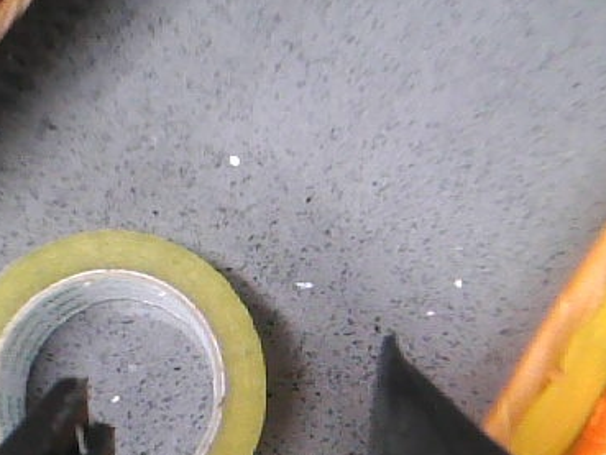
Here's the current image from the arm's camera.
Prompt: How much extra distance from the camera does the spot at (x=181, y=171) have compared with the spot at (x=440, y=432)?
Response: 25.2 cm

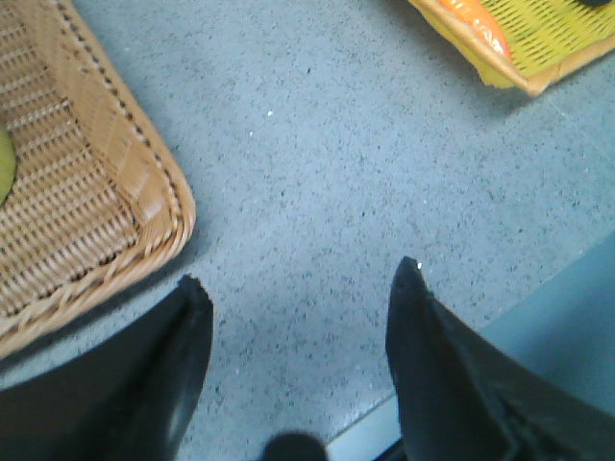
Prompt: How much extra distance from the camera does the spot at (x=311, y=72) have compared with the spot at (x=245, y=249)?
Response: 6.5 cm

